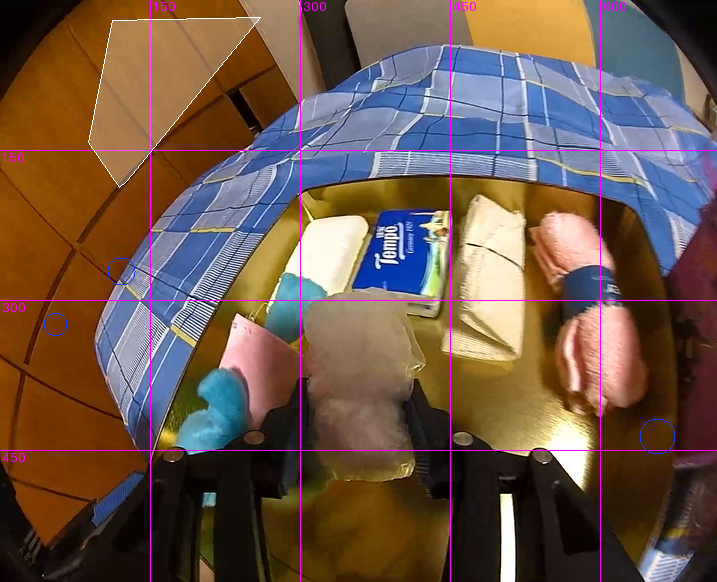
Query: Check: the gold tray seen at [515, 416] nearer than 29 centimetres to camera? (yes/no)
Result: yes
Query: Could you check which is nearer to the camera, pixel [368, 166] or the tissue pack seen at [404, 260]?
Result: the tissue pack seen at [404, 260]
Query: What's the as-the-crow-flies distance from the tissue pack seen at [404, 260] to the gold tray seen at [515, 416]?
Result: 11.1 centimetres
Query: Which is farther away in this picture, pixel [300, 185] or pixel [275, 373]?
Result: pixel [300, 185]
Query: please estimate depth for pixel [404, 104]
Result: 36.2 centimetres
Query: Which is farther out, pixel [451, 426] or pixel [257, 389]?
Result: pixel [257, 389]
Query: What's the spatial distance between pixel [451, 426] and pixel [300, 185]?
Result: 33.2 centimetres
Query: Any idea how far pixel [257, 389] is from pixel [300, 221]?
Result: 16.2 centimetres
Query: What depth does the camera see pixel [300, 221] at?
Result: 23.4 centimetres
